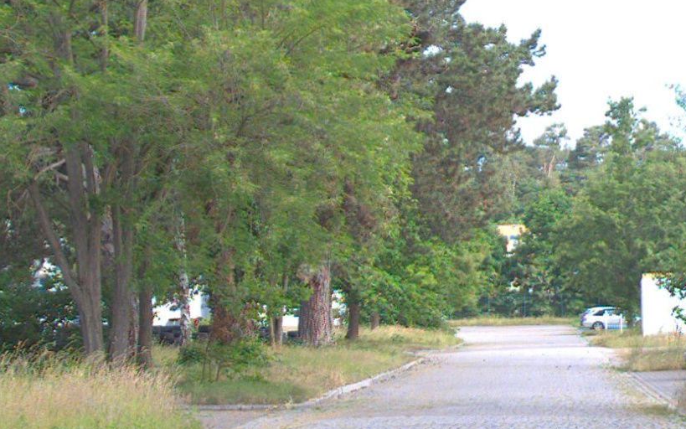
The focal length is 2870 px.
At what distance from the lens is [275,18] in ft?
159

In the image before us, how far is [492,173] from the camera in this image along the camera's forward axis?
78501 millimetres

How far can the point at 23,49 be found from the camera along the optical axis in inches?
1890

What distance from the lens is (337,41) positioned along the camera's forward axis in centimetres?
4633

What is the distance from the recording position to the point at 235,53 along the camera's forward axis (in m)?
44.1

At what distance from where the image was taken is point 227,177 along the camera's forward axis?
47217 mm

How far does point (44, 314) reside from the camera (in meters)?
48.8

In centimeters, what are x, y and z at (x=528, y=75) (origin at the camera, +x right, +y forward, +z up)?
(509, 7884, 379)

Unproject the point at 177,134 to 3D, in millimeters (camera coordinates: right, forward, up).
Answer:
(-2601, 45590, 1258)

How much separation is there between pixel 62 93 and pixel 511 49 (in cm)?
3373

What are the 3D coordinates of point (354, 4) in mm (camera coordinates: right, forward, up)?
(189, 44932, 3243)

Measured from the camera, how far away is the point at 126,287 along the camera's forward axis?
49.0m

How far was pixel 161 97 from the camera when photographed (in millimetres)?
46607
